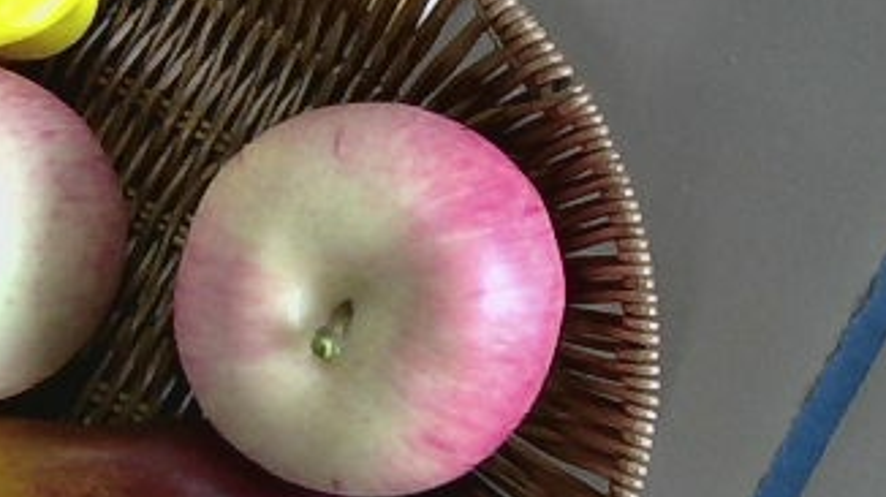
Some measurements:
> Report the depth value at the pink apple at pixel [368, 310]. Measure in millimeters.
That's 245 millimeters.
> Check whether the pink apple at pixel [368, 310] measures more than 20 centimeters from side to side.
Nope
